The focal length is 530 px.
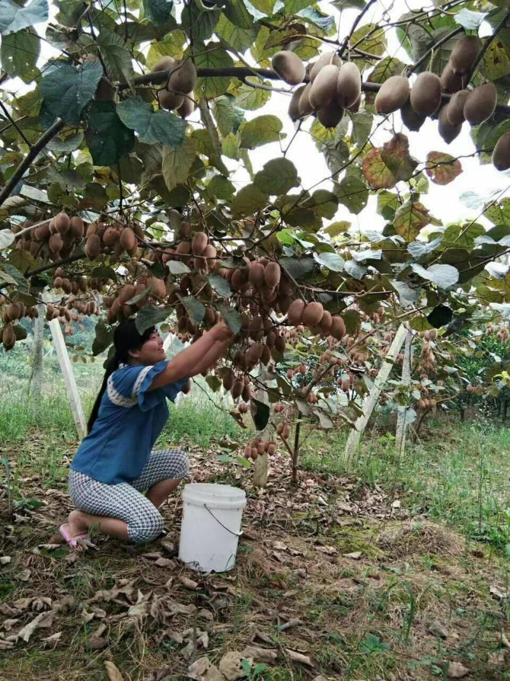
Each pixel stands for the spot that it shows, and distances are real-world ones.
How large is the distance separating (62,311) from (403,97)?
2422mm

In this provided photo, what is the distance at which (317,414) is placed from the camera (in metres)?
2.07

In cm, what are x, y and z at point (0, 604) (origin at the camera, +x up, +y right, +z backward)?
(-82, -79, -166)

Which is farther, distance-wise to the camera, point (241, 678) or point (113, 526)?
point (113, 526)

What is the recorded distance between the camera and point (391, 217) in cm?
149

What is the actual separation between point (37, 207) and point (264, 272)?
2.33ft

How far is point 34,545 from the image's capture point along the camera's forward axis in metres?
2.09

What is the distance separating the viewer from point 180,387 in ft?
6.45

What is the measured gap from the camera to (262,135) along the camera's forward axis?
4.18 feet

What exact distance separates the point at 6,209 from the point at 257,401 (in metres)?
0.82

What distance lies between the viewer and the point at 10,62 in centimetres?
101

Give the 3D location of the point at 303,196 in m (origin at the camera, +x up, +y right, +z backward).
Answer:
(0.29, 0.10, -1.08)

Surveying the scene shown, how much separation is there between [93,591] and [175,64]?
1.59 meters

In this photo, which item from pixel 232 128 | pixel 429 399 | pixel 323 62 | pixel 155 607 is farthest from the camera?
pixel 429 399

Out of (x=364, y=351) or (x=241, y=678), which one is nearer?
(x=241, y=678)

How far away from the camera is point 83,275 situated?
2170mm

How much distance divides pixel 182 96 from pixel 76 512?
5.80ft

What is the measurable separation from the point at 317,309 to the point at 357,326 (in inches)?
12.8

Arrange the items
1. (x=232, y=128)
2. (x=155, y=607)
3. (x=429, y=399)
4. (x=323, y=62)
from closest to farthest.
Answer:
(x=323, y=62) → (x=232, y=128) → (x=155, y=607) → (x=429, y=399)

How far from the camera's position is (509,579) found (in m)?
2.14

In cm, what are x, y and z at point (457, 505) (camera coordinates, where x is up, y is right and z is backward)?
(-91, 113, -296)

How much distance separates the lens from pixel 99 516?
2072 mm

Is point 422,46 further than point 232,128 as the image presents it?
No
